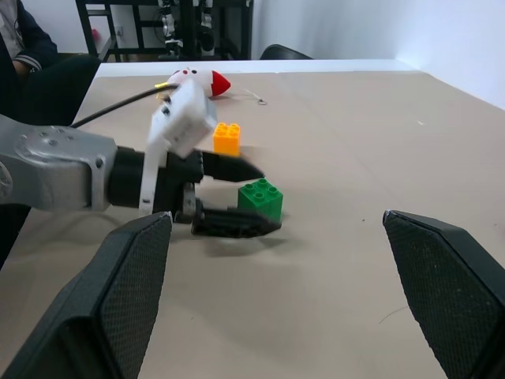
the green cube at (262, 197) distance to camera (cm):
27.1
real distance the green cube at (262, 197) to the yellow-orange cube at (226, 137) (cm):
11.9
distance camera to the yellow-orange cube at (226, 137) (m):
0.362
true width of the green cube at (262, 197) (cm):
4.2
